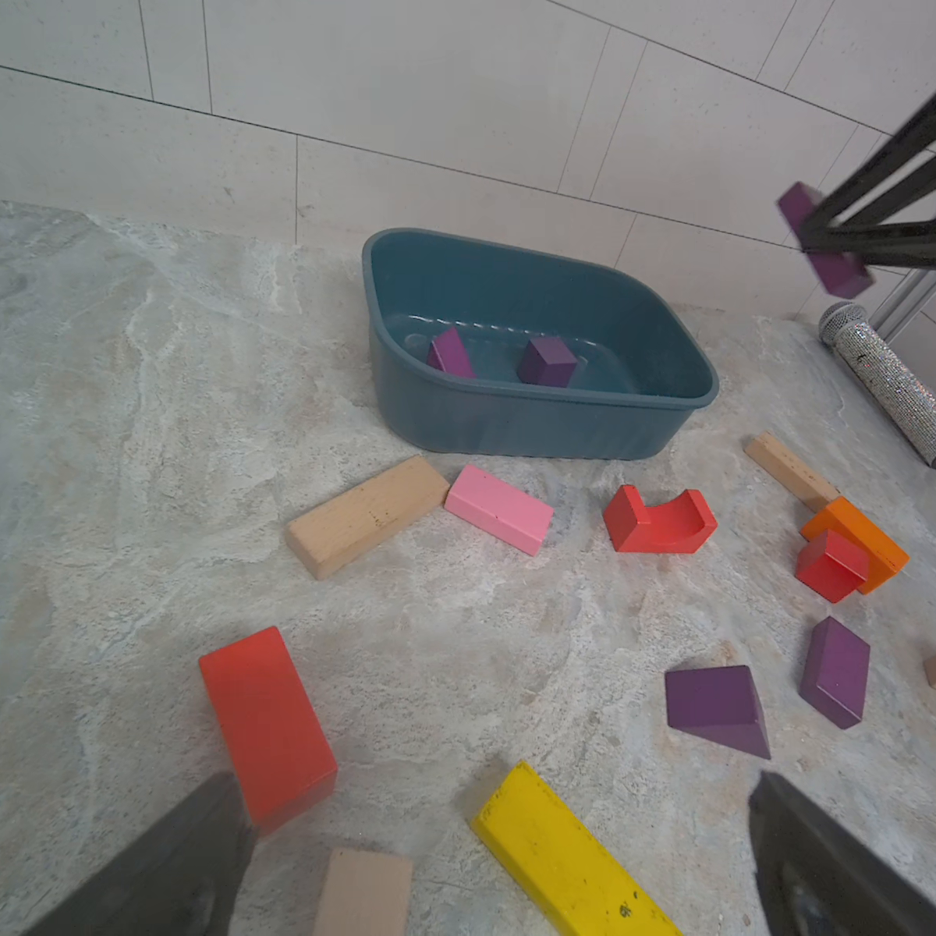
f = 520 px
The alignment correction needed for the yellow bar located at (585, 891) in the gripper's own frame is 3.0 cm to the right and 13.4 cm down.
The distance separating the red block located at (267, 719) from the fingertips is 13.9 cm.
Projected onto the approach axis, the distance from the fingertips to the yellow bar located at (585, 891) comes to 4.9 cm.
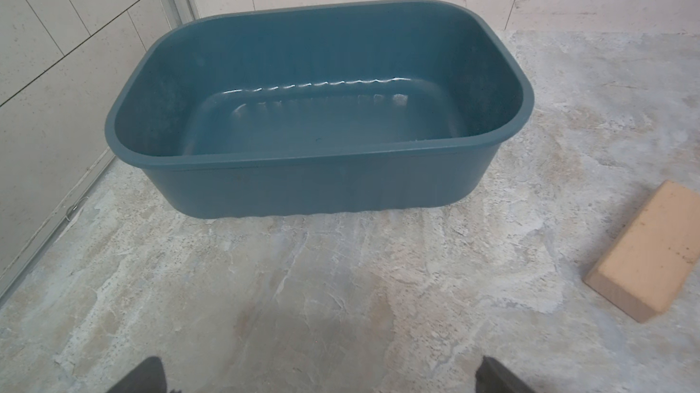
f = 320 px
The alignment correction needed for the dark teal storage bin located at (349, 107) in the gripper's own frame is 2.0 cm to the right and 0.9 cm up.
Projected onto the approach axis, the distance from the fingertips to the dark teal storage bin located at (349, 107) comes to 22.0 cm.
